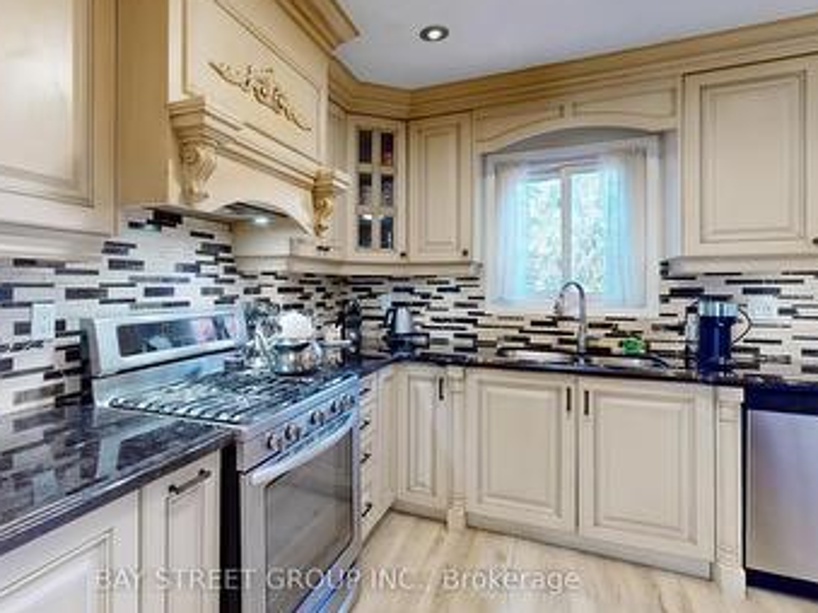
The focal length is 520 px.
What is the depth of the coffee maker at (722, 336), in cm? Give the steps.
Endpoints: (721, 298), (717, 374)
Actual size ≈ 33.8 cm
Size in pixels = √((721 − 717)² + (374 − 298)²) = 76 px
Distance from the camera = focal length × actual size / size in pixels = 520 × 33.8 / 76 = 231.3 cm
